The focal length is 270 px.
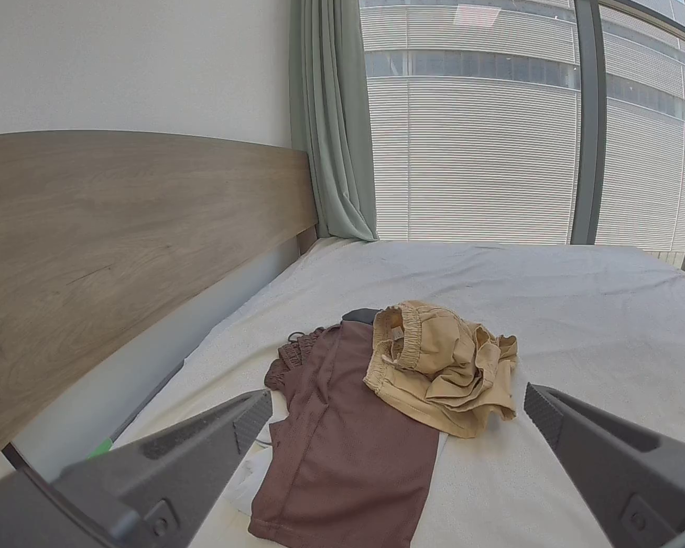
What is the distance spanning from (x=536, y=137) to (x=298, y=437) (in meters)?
1.739

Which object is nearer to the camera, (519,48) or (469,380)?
(469,380)

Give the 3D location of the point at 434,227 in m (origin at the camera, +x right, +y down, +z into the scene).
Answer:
(0.520, -0.264, 1.475)

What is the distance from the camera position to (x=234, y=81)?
0.804 m

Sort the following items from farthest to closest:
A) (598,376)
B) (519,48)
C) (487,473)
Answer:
(519,48) → (598,376) → (487,473)

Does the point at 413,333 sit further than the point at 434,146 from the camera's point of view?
No

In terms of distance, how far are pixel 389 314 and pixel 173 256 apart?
50.5 centimetres

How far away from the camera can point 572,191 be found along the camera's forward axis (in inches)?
48.30

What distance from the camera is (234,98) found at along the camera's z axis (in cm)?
82.5

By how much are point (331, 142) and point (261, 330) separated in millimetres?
1002

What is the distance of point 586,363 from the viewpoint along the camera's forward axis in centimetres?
41.6

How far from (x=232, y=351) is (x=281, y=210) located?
684mm

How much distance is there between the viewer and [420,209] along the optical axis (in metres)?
1.452

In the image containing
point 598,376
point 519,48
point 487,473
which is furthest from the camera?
point 519,48

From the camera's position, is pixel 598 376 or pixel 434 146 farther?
pixel 434 146

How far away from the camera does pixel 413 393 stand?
0.396 meters

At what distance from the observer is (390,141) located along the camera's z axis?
4.453 ft

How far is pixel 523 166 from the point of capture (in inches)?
49.34

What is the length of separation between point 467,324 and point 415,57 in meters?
1.449

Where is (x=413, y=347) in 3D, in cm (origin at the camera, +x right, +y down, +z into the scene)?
(11.0, 11.8, 41.5)

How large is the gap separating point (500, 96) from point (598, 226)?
38.69 inches

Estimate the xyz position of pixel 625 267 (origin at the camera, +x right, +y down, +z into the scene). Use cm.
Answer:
(127.5, -0.9, 82.2)

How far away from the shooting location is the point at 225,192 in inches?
30.40
